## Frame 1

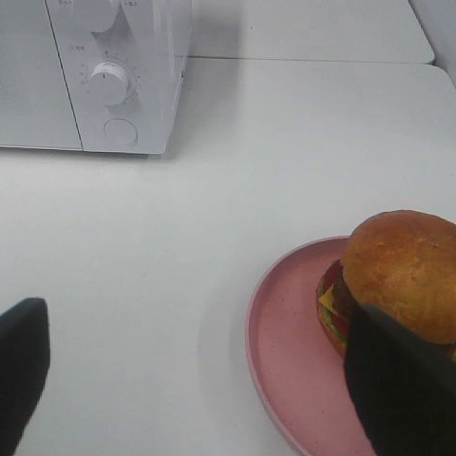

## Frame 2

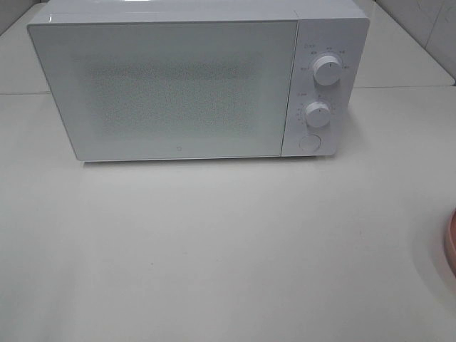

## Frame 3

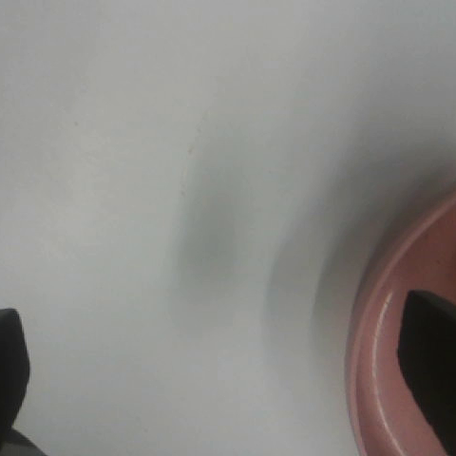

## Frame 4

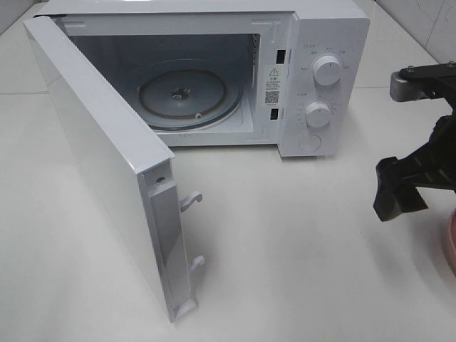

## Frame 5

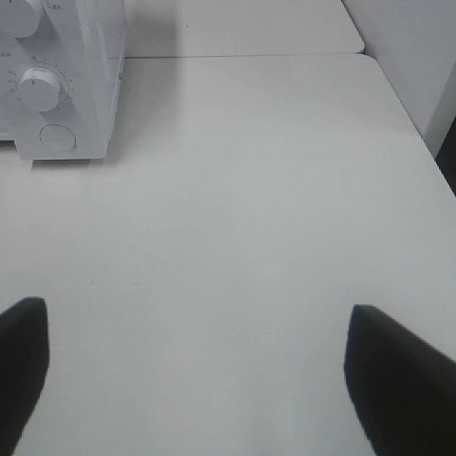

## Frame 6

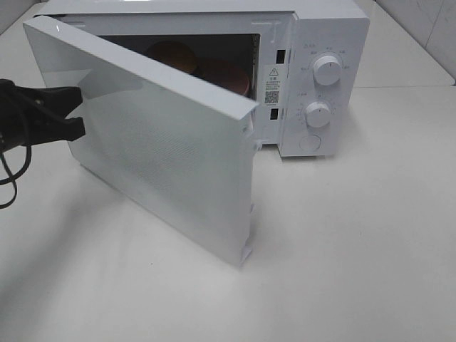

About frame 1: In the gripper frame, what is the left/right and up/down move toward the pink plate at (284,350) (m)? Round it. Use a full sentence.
The end effector points straight at the pink plate at (284,350) after shifting 0.07 m to the right and 0.16 m down.
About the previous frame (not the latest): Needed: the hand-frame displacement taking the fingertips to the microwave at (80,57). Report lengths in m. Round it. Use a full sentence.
Relative to the gripper's fingertips, the microwave at (80,57) is positioned 0.10 m to the left, 0.05 m up and 0.35 m forward.
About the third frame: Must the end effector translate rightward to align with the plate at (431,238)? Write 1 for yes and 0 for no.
1
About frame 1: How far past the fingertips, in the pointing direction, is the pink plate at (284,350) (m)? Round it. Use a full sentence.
Along the tool axis, the pink plate at (284,350) sits beyond the tool tip by 0.21 m.
